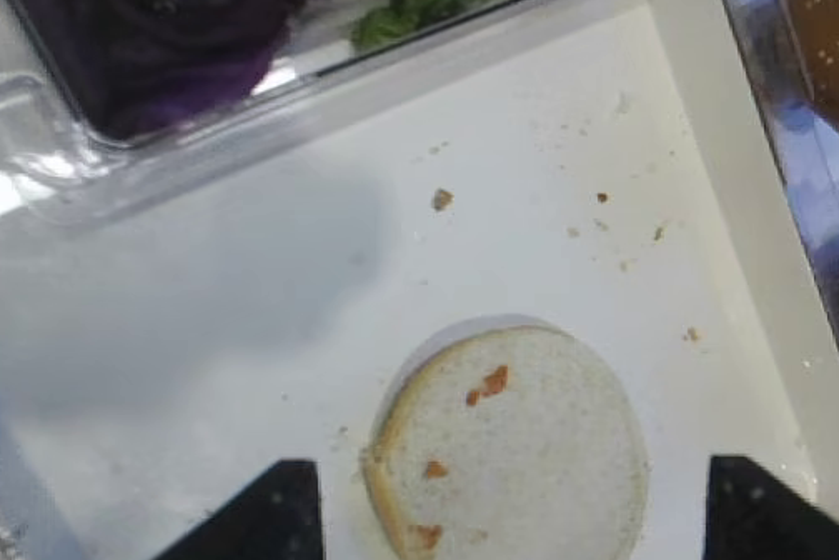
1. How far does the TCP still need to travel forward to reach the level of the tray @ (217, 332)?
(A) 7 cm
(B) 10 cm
(B)
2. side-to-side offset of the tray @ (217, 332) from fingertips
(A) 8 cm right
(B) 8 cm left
(B)
